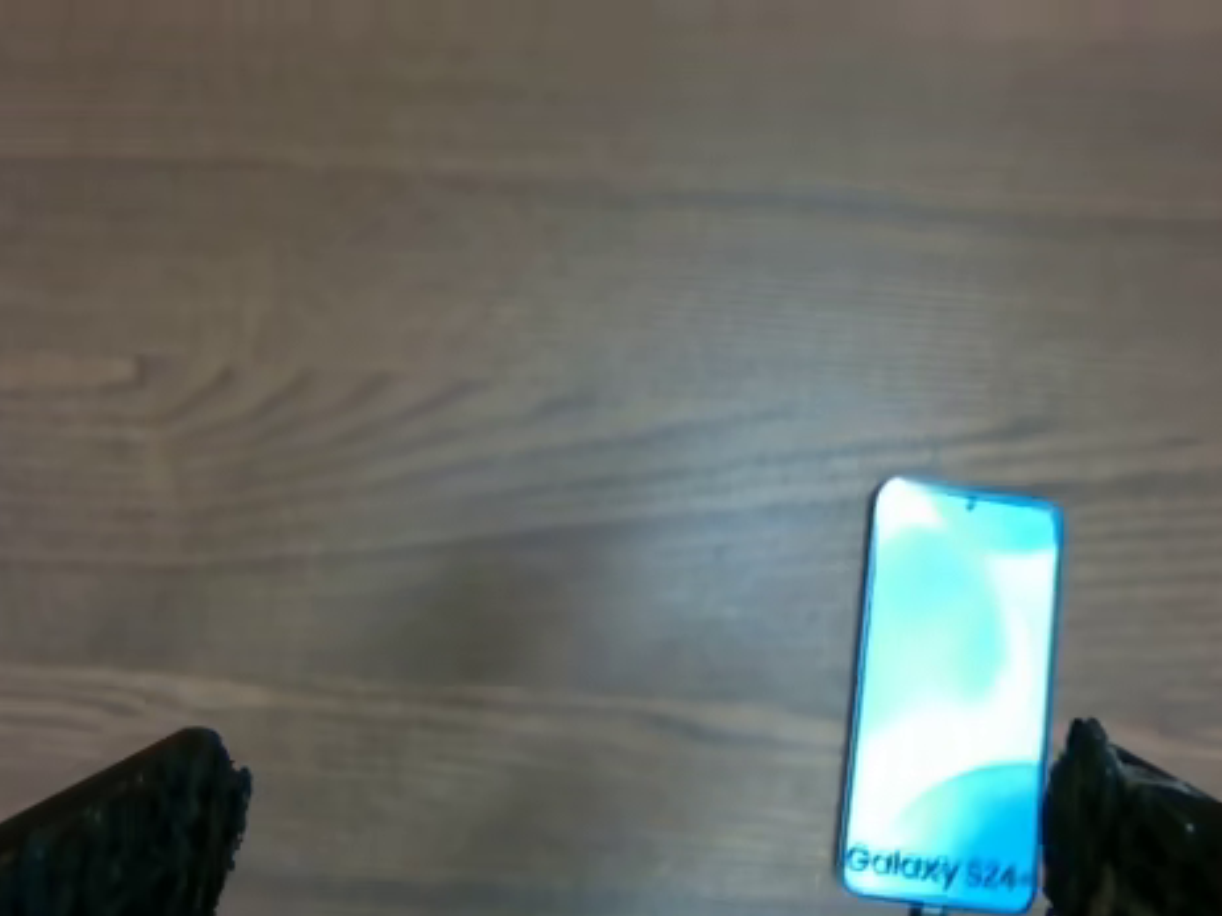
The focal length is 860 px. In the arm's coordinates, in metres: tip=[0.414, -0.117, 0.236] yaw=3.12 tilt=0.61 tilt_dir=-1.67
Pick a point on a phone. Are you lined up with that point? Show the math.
Phone: pixel (964, 545)
Spot straight below the gripper: (615, 656)
Error right in the image: about 0.137 m
Error up in the image: about 0.045 m
Image right, in the arm's axes = (cos(yaw), sin(yaw)) = (cos(3.12), sin(3.12)) = (-1.000, 0.022)
Image up, in the arm's axes = (-sin(yaw), cos(yaw)) = (-0.022, -1.000)
Move = error right * image right + error up * image up = 0.137 * (-1.000, 0.022) + 0.045 * (-0.022, -1.000) = (-0.138, -0.042) m
Target = tip + move = (0.414, -0.117) + (-0.138, -0.042) = (0.276, -0.159) m
Length of the move = sqrt((-0.138)^2 + (-0.042)^2) = 0.144 m
Lined up (within 0.02 m)? 0.144 >= 0.02, so no
